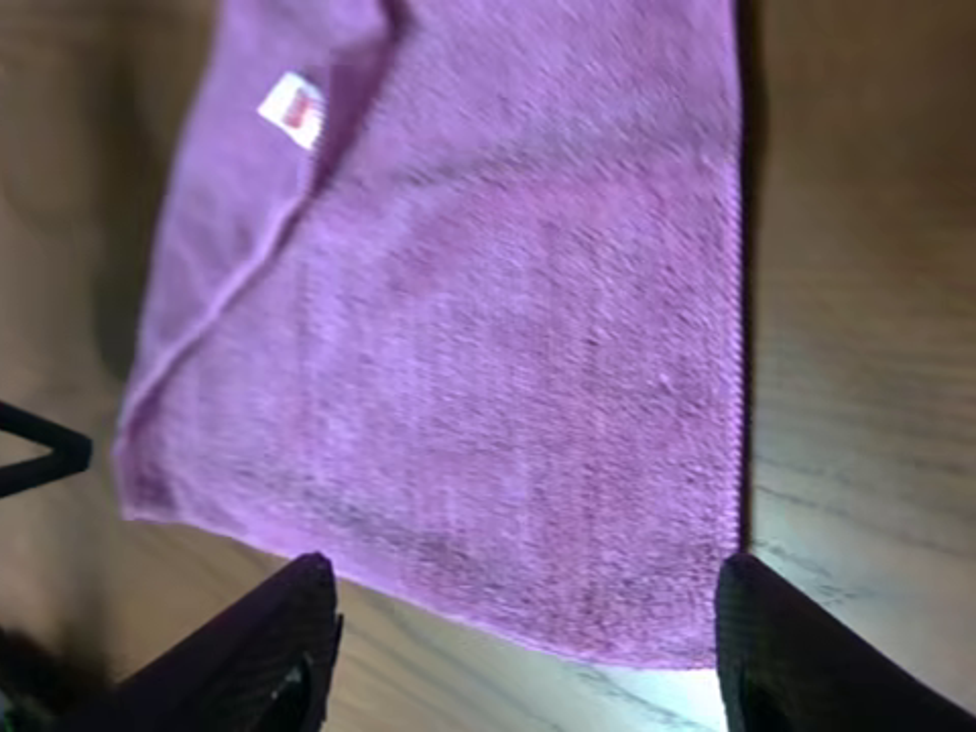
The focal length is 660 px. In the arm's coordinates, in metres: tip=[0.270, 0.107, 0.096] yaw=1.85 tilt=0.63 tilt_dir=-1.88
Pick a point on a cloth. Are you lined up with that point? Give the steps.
Cloth: at (432, 405)
Where the gripper would land if lowered straight down: (707, 465)
Offset right in the picture ~ -0.099 m
Offset up in the picture ~ 0.007 m
Picture right, in the arm's axes = (cos(yaw), sin(yaw)) = (cos(1.85), sin(1.85)) = (-0.276, 0.961)
Picture up, in the arm's axes = (-sin(yaw), cos(yaw)) = (-0.961, -0.276)
Move = offset right * picture right + offset up * picture up = -0.099 * (-0.276, 0.961) + 0.007 * (-0.961, -0.276) = (0.021, -0.097) m
New position = tip + move = (0.270, 0.107) + (0.021, -0.097) = (0.291, 0.010) m
Distance to move = sqrt(0.021**2 + (-0.097)**2) = 0.099 m
Lined up (within 0.02 m)? 0.099 >= 0.02, so no
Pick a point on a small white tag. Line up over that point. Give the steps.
Small white tag: at (291, 108)
Where the gripper would land if lowered straight down: (707, 465)
Offset right in the picture ~ -0.163 m
Offset up in the picture ~ 0.116 m
Picture right, in the arm's axes = (cos(yaw), sin(yaw)) = (cos(1.85), sin(1.85)) = (-0.276, 0.961)
Picture up, in the arm's axes = (-sin(yaw), cos(yaw)) = (-0.961, -0.276)
Move = offset right * picture right + offset up * picture up = -0.163 * (-0.276, 0.961) + 0.116 * (-0.961, -0.276) = (-0.066, -0.189) m
New position = tip + move = (0.270, 0.107) + (-0.066, -0.189) = (0.204, -0.082) m
Distance to move = sqrt((-0.066)**2 + (-0.189)**2) = 0.200 m
Lined up before the move (within 0.02 m)? 0.200 >= 0.02, so no
